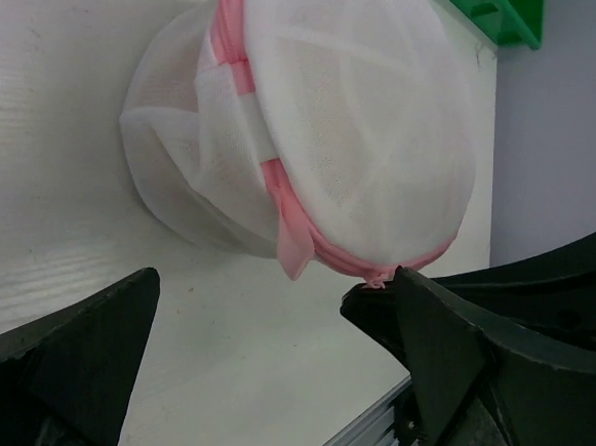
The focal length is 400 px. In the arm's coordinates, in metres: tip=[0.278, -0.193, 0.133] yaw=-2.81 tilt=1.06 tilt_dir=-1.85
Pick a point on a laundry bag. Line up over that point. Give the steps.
Laundry bag: at (298, 111)
Spot straight below the gripper: (281, 272)
Error right in the picture ~ -0.001 m
Error up in the picture ~ 0.058 m
Picture right, in the arm's axes = (cos(yaw), sin(yaw)) = (cos(-2.81), sin(-2.81)) = (-0.946, -0.326)
Picture up, in the arm's axes = (-sin(yaw), cos(yaw)) = (0.326, -0.946)
Move = error right * picture right + error up * picture up = -0.001 * (-0.946, -0.326) + 0.058 * (0.326, -0.946) = (0.020, -0.055) m
Target = tip + move = (0.278, -0.193) + (0.020, -0.055) = (0.298, -0.248) m
Length of the move = sqrt(0.020**2 + (-0.055)**2) = 0.059 m
Already lined up (within 0.02 m)? 0.059 >= 0.02, so no
